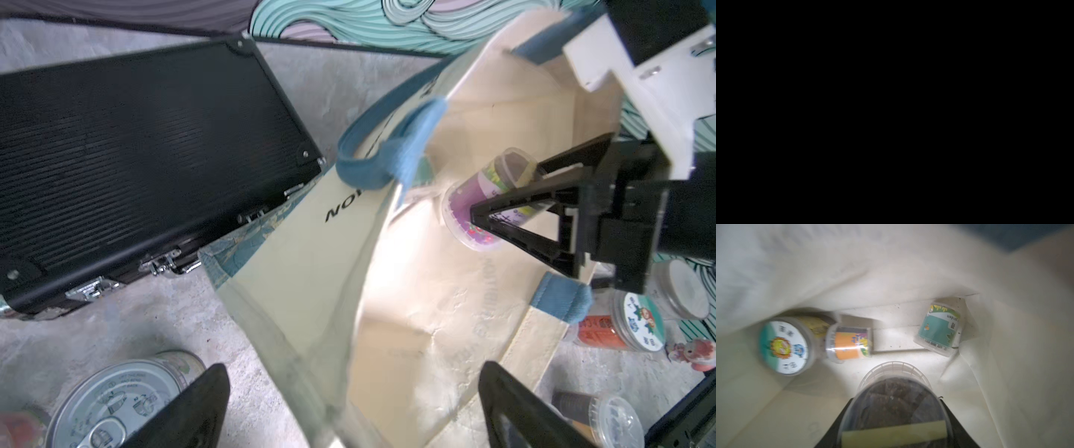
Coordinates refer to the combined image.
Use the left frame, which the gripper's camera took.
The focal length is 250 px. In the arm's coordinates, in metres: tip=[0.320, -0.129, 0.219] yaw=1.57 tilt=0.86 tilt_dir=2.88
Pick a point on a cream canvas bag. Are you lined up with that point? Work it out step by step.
Cream canvas bag: at (407, 310)
Going straight down, the gripper lands at: (306, 345)
Offset right in the image ≈ 0.126 m
Offset up in the image ≈ 0.031 m
Image right, in the arm's axes = (cos(yaw), sin(yaw)) = (cos(1.57), sin(1.57)) = (0.001, 1.000)
Image up, in the arm's axes = (-sin(yaw), cos(yaw)) = (-1.000, 0.001)
Move = offset right × image right + offset up × image up = 0.126 × (0.001, 1.000) + 0.031 × (-1.000, 0.001) = (-0.031, 0.126) m
Goal = tip + move = (0.320, -0.129) + (-0.031, 0.126) = (0.289, -0.003) m
Length of the move = √((-0.031)² + 0.126²) = 0.130 m
Lined up (within 0.02 m)? 0.130 ≥ 0.02, so no
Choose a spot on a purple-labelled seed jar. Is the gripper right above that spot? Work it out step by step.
Purple-labelled seed jar: at (475, 197)
Going straight down, the gripper lands at: (306, 345)
Offset right in the image ≈ 0.132 m
Offset up in the image ≈ 0.115 m
Image right, in the arm's axes = (cos(yaw), sin(yaw)) = (cos(1.57), sin(1.57)) = (0.001, 1.000)
Image up, in the arm's axes = (-sin(yaw), cos(yaw)) = (-1.000, 0.001)
Move = offset right × image right + offset up × image up = 0.132 × (0.001, 1.000) + 0.115 × (-1.000, 0.001) = (-0.115, 0.132) m
Goal = tip + move = (0.320, -0.129) + (-0.115, 0.132) = (0.205, 0.003) m
Length of the move = √((-0.115)² + 0.132²) = 0.175 m
Lined up (within 0.02 m)? 0.175 ≥ 0.02, so no
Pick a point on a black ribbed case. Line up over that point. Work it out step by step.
Black ribbed case: at (135, 155)
Going straight down, the gripper lands at: (306, 345)
Offset right in the image ≈ -0.170 m
Offset up in the image ≈ 0.158 m
Image right, in the arm's axes = (cos(yaw), sin(yaw)) = (cos(1.57), sin(1.57)) = (0.001, 1.000)
Image up, in the arm's axes = (-sin(yaw), cos(yaw)) = (-1.000, 0.001)
Move = offset right × image right + offset up × image up = -0.170 × (0.001, 1.000) + 0.158 × (-1.000, 0.001) = (-0.158, -0.170) m
Goal = tip + move = (0.320, -0.129) + (-0.158, -0.170) = (0.162, -0.299) m
Length of the move = √((-0.158)² + (-0.170)²) = 0.232 m
Lined up before moving (within 0.02 m)? 0.232 ≥ 0.02, so no
